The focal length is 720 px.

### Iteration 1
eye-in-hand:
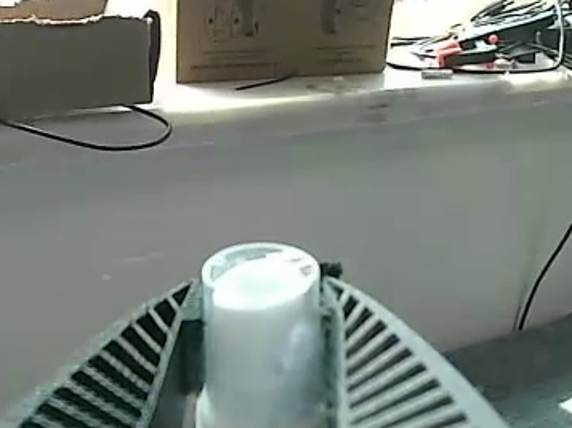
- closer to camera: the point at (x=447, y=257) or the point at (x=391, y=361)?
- The point at (x=391, y=361), by the look of it.

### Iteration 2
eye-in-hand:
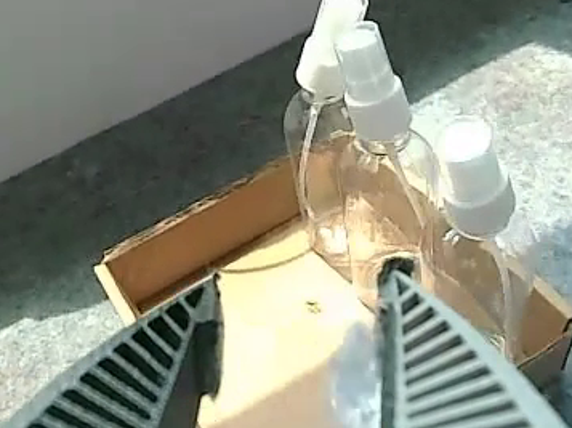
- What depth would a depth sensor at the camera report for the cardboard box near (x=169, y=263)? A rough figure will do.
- I'd estimate 37cm.
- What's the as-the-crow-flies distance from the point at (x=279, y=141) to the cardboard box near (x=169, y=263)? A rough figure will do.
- Somewhere around 11cm.
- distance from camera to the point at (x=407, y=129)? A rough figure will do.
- It's 28cm away.

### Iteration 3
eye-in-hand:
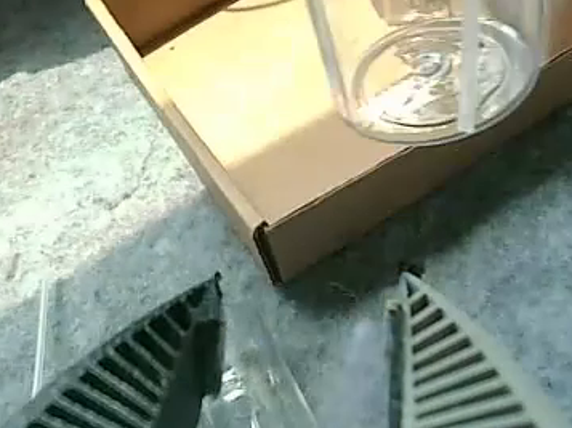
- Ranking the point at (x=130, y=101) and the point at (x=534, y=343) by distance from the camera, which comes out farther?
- I'd go with the point at (x=130, y=101).
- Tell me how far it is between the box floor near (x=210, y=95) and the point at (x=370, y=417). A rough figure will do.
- That's roughly 15cm.
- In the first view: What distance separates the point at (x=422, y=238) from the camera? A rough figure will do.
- The camera is 61cm from the point at (x=422, y=238).
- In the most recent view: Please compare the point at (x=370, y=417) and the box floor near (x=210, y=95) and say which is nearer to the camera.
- The point at (x=370, y=417) is nearer the lens.
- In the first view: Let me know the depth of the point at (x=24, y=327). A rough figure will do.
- Around 46cm.
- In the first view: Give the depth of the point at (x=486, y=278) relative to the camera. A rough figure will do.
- The point at (x=486, y=278) sits about 67cm away.
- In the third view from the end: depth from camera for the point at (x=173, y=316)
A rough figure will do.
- Approximately 13cm.
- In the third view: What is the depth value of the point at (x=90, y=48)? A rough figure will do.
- The depth is 35cm.
